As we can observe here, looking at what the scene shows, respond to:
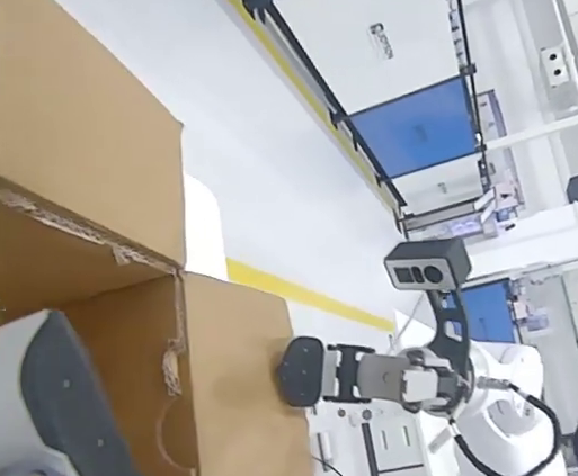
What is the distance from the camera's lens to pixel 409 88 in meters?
4.17

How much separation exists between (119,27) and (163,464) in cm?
192.3

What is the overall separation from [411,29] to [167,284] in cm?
362.6

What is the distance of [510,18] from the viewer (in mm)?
5622

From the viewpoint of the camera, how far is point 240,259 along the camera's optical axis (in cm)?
236.8

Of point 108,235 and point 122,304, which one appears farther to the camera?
point 122,304

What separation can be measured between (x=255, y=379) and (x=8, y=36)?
269mm

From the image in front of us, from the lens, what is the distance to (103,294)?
414mm

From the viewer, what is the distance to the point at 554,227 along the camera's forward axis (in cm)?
528.5

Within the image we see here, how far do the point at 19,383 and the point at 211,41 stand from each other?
2816 mm

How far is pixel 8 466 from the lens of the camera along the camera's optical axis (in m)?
0.08

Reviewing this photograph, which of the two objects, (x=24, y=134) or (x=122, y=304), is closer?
(x=24, y=134)

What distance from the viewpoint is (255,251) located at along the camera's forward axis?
8.247ft

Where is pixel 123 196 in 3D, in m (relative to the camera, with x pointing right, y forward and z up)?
(-0.103, 0.355, 0.025)

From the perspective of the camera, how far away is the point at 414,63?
3919 millimetres

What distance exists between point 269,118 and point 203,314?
285.1 cm

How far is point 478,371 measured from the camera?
46.4 cm

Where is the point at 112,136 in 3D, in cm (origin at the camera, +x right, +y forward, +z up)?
(-11.0, 36.0, 6.2)

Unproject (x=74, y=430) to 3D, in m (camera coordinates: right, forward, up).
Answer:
(-0.037, 0.090, -0.033)

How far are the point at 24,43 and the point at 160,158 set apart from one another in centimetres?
11.7
